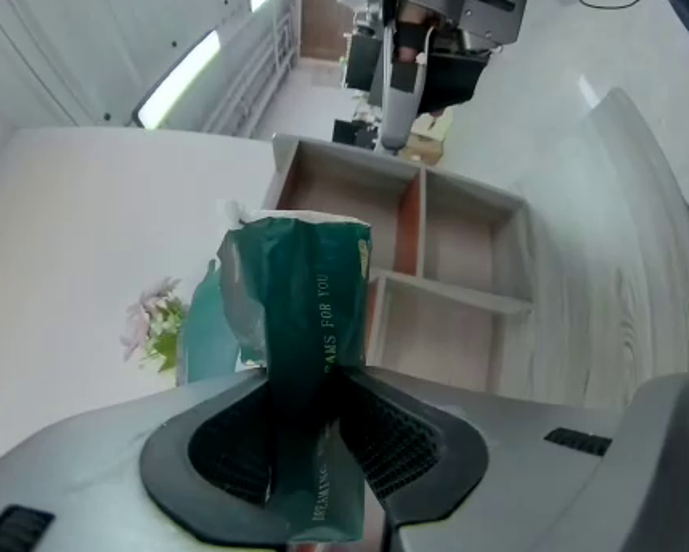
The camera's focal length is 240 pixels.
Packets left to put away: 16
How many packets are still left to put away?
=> 16 packets
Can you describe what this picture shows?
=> A gripper holds a packet with printed lettering in front of a shelf unit with open compartments, with flowers off to one side and other robotic equipment in the background.
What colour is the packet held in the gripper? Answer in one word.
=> Green
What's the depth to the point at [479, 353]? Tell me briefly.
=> 584 millimeters or so.
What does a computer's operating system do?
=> Manages its hardware and software
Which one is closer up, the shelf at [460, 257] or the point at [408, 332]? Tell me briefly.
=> That's the point at [408, 332].
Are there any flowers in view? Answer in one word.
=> Yes
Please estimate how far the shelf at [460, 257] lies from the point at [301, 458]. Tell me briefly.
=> About 647 millimeters.
